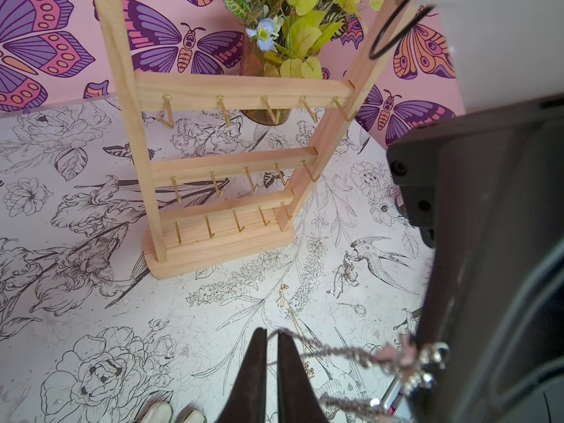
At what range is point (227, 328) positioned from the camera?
347 millimetres

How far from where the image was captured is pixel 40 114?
16.15 inches

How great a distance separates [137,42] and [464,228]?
62.9 centimetres

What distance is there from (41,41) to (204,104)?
433 mm

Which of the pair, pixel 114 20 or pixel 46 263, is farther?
pixel 46 263

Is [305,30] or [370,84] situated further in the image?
[305,30]

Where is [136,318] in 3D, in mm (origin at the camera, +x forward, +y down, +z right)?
(318, 135, -198)

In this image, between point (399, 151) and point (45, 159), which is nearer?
point (399, 151)

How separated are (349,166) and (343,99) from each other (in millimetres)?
378

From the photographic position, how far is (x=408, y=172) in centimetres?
11.3

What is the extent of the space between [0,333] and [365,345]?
492 millimetres

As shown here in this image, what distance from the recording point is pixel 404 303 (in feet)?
1.525

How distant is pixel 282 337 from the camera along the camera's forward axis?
0.091 m

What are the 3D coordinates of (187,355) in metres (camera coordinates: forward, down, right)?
(0.317, 0.180, -0.128)

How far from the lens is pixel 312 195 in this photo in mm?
524

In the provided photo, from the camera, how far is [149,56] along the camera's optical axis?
0.508 metres

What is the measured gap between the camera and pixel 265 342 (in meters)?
0.085

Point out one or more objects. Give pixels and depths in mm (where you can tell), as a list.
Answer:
- thin silver necklace (346, 354)
- stand (236, 91): 191 mm
- gold chain (281, 292)
